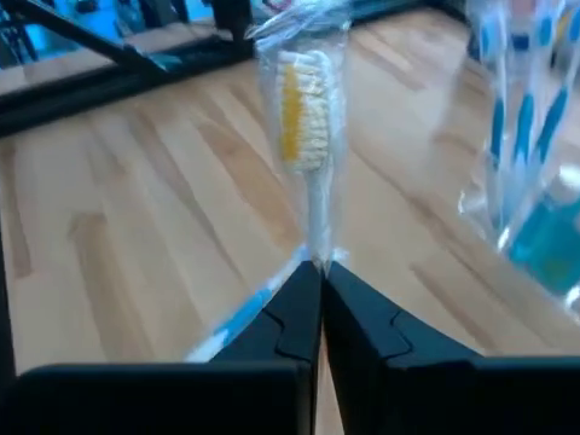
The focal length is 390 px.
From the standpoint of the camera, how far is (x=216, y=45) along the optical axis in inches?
22.87

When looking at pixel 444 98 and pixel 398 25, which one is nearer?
pixel 444 98

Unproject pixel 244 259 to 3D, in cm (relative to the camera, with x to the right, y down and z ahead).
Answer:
(-4.1, 3.8, 36.1)

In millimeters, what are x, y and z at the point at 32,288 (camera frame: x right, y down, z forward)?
(-227, 62, 344)

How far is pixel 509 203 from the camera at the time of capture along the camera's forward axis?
35.4 cm

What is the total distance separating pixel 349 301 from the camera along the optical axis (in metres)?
0.079

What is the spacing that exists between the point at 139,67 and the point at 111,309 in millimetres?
345

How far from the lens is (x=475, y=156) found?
1.460ft

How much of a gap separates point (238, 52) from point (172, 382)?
0.604 m

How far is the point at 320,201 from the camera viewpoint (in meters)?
0.104

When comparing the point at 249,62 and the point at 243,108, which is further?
the point at 249,62

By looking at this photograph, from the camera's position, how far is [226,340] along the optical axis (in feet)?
1.008

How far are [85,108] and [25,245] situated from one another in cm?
21.9

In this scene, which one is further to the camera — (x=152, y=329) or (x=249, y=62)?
(x=249, y=62)

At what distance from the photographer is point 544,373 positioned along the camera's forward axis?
0.113 feet

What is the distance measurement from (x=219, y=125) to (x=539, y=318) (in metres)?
0.392

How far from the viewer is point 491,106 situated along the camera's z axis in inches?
19.81
